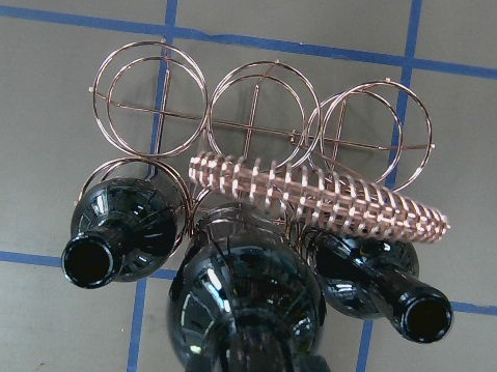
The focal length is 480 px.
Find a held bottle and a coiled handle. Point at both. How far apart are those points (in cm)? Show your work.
Held bottle: at (248, 295), depth ~ 19.2 cm
Coiled handle: at (321, 193), depth ~ 15.7 cm
Offset across the image ~ 4.6 cm
Depth offset = 19.2 - 15.7 = 3.5 cm
Straight-line distance = sqrt(offset across the image**2 + depth offset**2) = sqrt(4.6**2 + 3.5**2) = 5.8 cm
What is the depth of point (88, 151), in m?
0.474
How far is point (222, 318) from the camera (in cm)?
18.8
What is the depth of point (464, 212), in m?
0.489
